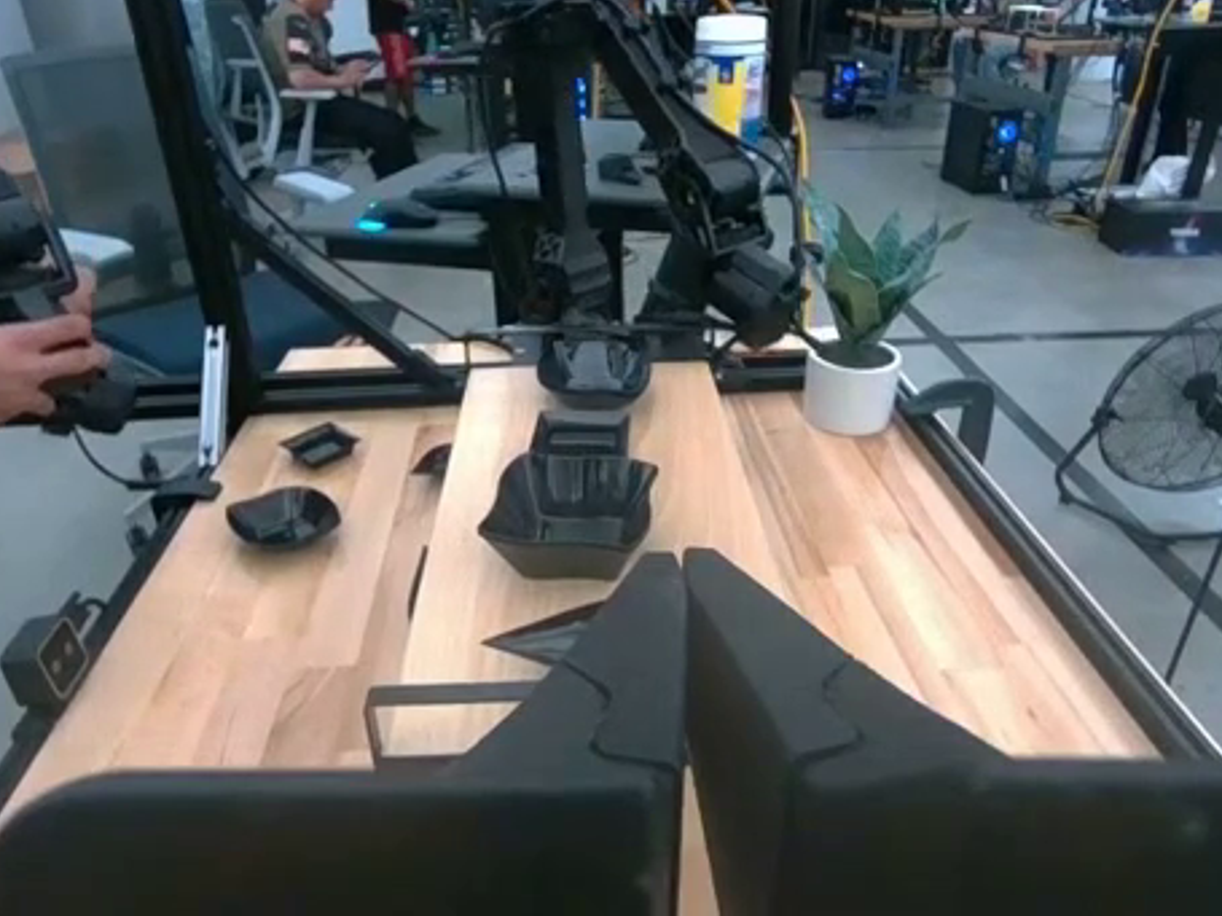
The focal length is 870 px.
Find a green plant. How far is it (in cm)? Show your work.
Pixel: (879, 272)
Edges: (857, 366), (885, 221)
Size in pixels = √((885 − 857)² + (366 − 221)²) = 148 px
Real size ≈ 14.9 cm
Distance from the camera = focal length × real size ÷ size in pixels = 870 × 14.9 ÷ 148 = 87.6 cm
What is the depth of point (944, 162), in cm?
517.0
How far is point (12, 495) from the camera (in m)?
2.329
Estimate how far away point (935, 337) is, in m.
3.248
